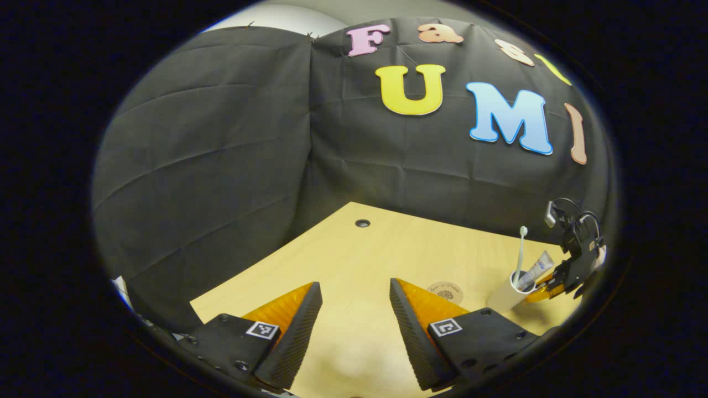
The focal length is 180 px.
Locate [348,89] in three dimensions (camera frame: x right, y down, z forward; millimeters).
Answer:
(-31, -791, 876)

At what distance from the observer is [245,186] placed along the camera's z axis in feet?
2.743

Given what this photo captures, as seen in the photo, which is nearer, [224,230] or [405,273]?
[405,273]

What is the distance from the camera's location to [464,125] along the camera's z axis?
629 mm

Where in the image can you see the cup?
(506, 296)

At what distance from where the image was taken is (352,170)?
103.8 centimetres

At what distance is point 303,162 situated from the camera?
45.63 inches

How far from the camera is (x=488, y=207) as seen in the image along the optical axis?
2.146 feet

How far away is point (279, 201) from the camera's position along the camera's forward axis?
3.498ft

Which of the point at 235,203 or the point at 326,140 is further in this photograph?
the point at 326,140

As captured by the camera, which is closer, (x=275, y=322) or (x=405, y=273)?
(x=275, y=322)

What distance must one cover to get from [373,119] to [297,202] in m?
0.796

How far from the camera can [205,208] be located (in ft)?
2.120

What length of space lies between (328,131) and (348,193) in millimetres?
476

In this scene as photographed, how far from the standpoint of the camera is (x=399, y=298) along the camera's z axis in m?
0.109

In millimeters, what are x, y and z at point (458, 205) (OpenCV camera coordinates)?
(504, 16, 744)

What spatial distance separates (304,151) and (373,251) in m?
0.920

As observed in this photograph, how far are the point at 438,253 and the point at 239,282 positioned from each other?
628 millimetres
